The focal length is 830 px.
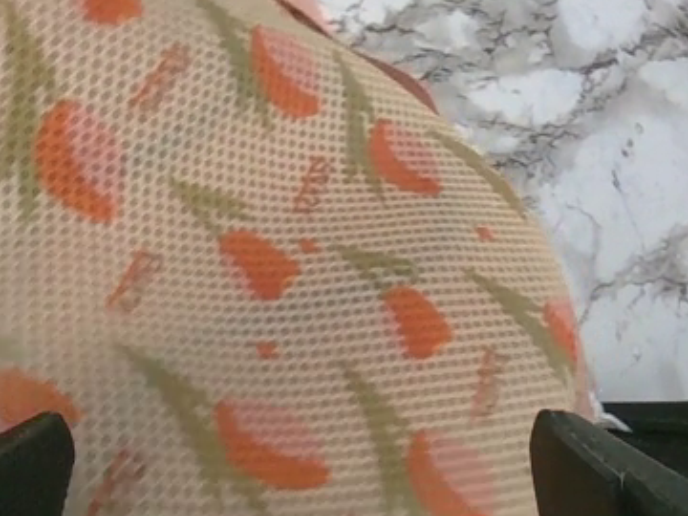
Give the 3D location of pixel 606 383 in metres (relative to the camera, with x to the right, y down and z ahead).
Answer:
(0.123, 0.059, 0.384)

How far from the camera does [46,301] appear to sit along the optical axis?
7.41 inches

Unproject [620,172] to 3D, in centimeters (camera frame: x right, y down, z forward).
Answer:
(13.5, -4.1, 41.1)

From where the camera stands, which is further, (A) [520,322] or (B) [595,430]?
(A) [520,322]

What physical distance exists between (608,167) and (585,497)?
314 millimetres

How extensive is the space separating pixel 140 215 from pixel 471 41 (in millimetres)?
211

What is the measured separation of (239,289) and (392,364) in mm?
43

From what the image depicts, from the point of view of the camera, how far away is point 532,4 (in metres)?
0.393

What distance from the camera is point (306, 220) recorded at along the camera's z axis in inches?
9.03

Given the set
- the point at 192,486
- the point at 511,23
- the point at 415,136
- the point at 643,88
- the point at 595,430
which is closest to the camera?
the point at 595,430

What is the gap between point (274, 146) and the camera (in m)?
0.232

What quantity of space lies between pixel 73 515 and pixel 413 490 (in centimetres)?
7.7

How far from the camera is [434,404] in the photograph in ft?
0.676

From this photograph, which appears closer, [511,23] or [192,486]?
[192,486]

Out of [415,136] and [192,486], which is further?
[415,136]

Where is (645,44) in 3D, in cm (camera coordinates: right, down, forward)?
(15.5, -10.9, 43.7)

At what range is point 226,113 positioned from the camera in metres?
0.223

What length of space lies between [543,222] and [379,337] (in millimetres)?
185

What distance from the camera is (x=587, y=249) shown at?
15.34 inches

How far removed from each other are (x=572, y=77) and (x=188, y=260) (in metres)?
0.259

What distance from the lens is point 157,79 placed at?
0.686ft

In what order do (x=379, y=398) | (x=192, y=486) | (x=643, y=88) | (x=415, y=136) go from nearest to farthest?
(x=192, y=486), (x=379, y=398), (x=415, y=136), (x=643, y=88)

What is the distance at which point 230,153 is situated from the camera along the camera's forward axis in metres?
0.223
